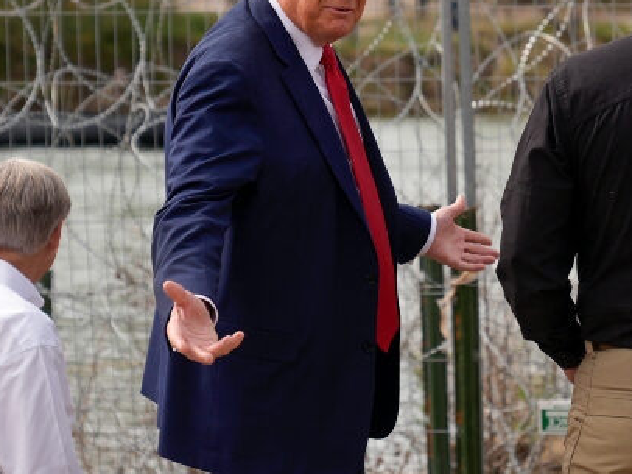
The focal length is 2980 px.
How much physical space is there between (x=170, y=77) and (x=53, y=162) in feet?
1.72

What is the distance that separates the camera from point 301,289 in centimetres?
610

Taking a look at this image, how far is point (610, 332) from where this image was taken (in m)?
6.25

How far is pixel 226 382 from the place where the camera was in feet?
19.9

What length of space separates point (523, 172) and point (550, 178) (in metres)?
0.08

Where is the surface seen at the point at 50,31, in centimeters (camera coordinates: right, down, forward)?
(-93, -72, 1046)

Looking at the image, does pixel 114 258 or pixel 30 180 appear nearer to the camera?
pixel 30 180

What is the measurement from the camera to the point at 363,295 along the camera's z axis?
20.5ft

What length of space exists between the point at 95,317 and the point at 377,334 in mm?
4089

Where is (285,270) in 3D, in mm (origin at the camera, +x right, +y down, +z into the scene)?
(-62, 68, 6092)

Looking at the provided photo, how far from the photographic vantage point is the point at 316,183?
6082 millimetres

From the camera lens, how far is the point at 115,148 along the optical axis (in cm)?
1031

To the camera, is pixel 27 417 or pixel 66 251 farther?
pixel 66 251

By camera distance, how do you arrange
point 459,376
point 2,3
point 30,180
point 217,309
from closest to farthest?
point 217,309
point 30,180
point 459,376
point 2,3

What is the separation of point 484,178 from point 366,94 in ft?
2.01

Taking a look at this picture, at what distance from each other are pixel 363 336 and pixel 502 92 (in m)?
3.87

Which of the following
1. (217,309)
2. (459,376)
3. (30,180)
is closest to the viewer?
(217,309)

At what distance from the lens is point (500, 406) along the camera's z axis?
34.1ft

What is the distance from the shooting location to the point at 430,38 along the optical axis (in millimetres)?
9858

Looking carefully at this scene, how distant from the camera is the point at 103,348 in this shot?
10624mm

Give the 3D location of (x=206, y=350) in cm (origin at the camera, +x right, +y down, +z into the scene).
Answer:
(-19, 20, 526)

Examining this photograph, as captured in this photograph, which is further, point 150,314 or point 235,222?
point 150,314

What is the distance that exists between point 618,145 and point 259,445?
95 cm
